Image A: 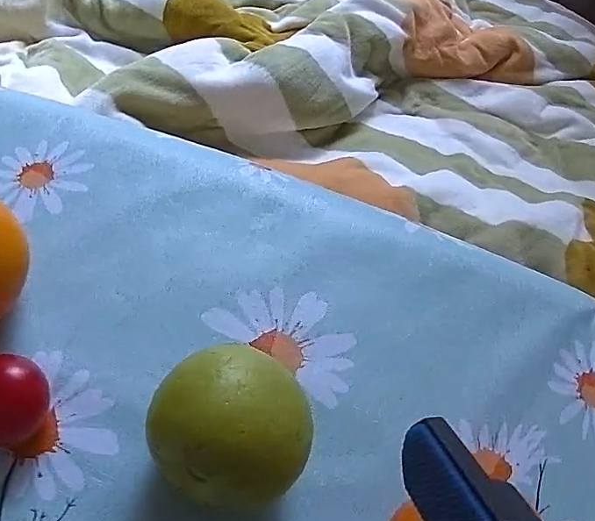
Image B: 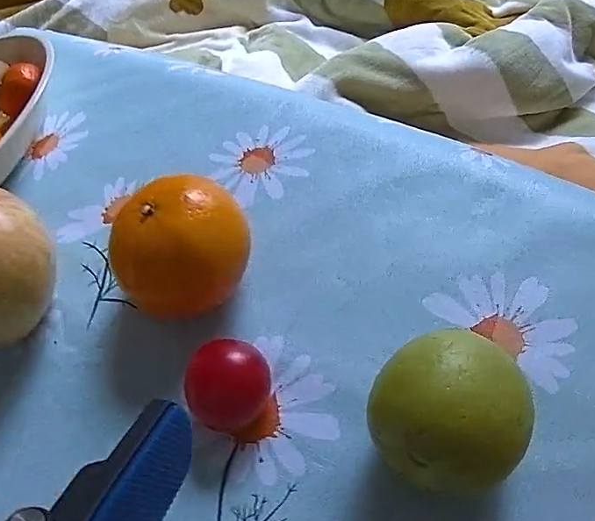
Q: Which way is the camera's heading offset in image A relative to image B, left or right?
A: right
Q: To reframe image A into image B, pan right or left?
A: left
